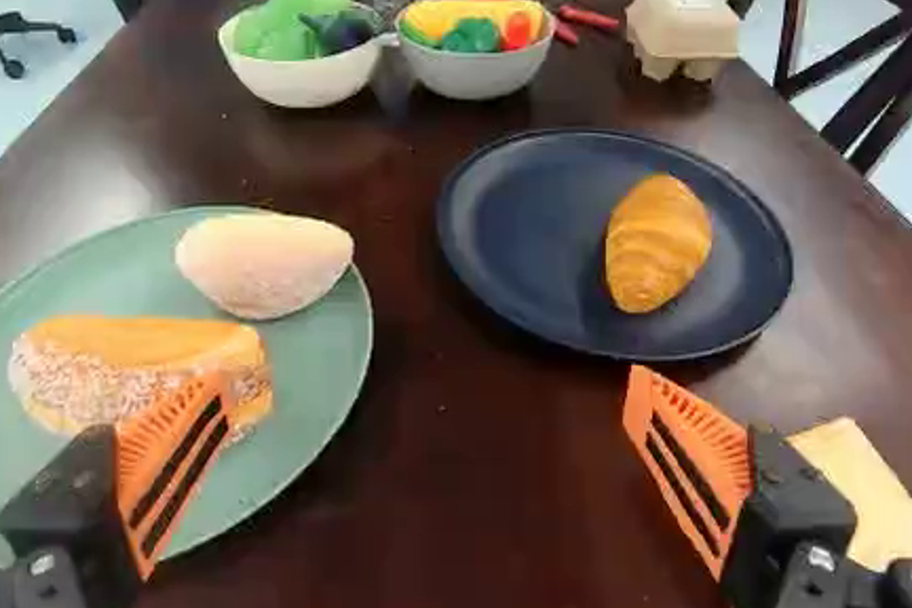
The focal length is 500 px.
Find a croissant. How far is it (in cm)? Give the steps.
Location: (659, 243)
Edges: (604, 243), (710, 243)
Size in pixels = 710 − 604 = 106 px
Physical size ≈ 6.8 cm
Depth = focal length × physical size / size in pixels = 500 × 6.8 / 106 = 32.1 cm
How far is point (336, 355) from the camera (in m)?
0.304
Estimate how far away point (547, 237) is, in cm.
38.4
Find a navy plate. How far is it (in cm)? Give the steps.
Location: (518, 239)
Edges: (438, 201), (788, 289)
Size in pixels = √((788 − 438)² + (289 − 201)²) = 361 px
Physical size ≈ 25.0 cm
Depth = focal length × physical size / size in pixels = 500 × 25.0 / 361 = 34.6 cm
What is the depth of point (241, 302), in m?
0.316
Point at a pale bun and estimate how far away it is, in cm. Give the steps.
Location: (264, 267)
Edges: (176, 266), (351, 266)
Size in pixels = 351 − 176 = 175 px
Physical size ≈ 10.9 cm
Depth = focal length × physical size / size in pixels = 500 × 10.9 / 175 = 31.1 cm
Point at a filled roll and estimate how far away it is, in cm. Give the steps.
Location: (102, 370)
Edges: (9, 374), (267, 374)
Size in pixels = 267 − 9 = 258 px
Physical size ≈ 13.0 cm
Depth = focal length × physical size / size in pixels = 500 × 13.0 / 258 = 25.2 cm
